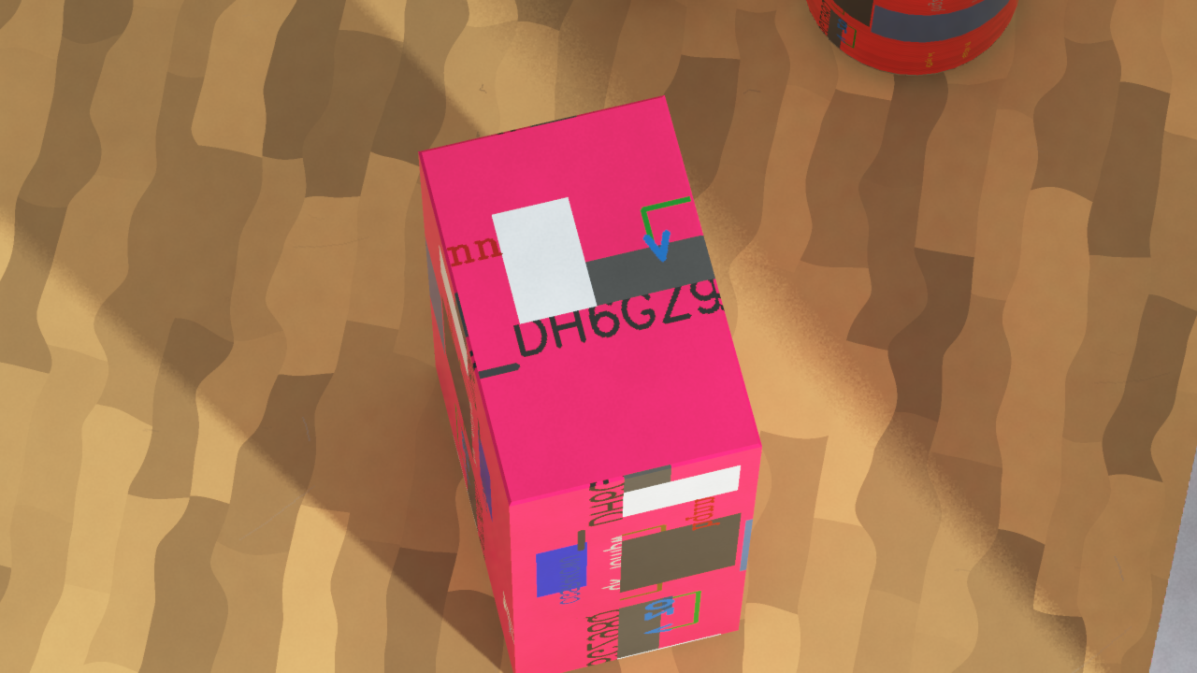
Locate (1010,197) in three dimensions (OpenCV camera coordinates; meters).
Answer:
(0.122, -0.041, 1.330)

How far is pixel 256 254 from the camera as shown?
132.2 cm

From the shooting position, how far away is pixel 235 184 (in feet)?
4.363

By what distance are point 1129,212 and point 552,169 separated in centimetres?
24.4

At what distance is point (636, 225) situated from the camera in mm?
1147

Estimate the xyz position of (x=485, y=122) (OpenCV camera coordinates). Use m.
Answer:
(-0.034, -0.064, 1.337)

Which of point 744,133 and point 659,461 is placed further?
point 744,133

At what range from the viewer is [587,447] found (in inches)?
44.36

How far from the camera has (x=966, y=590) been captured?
128.9cm

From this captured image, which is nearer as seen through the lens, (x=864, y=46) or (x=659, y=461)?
(x=659, y=461)

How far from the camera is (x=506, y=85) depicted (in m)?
1.341

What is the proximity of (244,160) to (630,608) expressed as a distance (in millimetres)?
197

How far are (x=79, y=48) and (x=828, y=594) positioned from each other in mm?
279

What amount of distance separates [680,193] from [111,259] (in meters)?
0.238

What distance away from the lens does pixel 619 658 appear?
128.0 cm

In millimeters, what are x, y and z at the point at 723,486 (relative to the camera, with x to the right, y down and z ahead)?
(32, 38, 1151)

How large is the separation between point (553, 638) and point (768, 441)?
10.1 centimetres

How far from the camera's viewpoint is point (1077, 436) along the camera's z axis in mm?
1305

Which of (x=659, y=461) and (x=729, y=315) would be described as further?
(x=729, y=315)

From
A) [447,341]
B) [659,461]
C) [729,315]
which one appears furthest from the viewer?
[729,315]

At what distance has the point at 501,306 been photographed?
3.738ft

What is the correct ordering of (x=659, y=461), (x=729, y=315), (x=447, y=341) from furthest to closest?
(x=729, y=315)
(x=447, y=341)
(x=659, y=461)

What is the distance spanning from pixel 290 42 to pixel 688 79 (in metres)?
0.120
